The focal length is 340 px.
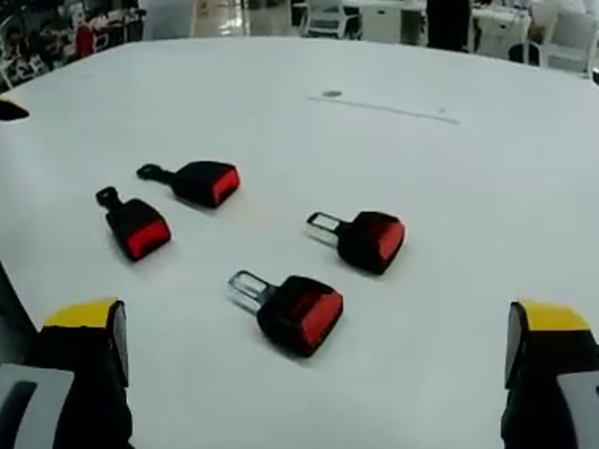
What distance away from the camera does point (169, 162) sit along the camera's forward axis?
0.471 metres

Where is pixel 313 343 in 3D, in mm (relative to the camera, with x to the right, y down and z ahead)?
(10, 84, 224)

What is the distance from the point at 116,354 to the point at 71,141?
67.6cm

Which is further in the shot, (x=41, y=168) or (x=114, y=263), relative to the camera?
(x=41, y=168)

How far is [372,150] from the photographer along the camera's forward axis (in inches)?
18.15

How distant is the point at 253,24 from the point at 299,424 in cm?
596.5

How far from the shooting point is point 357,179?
407 millimetres

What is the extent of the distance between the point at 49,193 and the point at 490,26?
3185 mm

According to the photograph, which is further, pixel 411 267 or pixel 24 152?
pixel 24 152

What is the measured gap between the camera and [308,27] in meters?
3.124

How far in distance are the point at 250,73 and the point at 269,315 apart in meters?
0.786

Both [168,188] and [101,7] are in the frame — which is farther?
[101,7]

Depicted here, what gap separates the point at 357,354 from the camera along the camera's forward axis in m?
0.230

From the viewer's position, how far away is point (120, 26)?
386.8 cm

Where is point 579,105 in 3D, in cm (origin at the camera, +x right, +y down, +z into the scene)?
(72.4, -26.2, 59.3)

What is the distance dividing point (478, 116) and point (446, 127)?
0.104m

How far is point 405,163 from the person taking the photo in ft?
1.407

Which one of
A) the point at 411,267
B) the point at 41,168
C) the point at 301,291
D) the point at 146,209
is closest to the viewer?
the point at 301,291

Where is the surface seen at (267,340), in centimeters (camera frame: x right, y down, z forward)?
(-2.4, 9.0, 24.4)

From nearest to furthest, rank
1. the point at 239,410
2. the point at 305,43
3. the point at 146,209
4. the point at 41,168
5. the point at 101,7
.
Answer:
the point at 239,410
the point at 146,209
the point at 41,168
the point at 305,43
the point at 101,7

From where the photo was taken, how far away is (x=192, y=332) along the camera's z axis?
250mm

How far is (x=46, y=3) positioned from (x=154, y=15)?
5.617 metres

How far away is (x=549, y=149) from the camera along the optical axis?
434mm
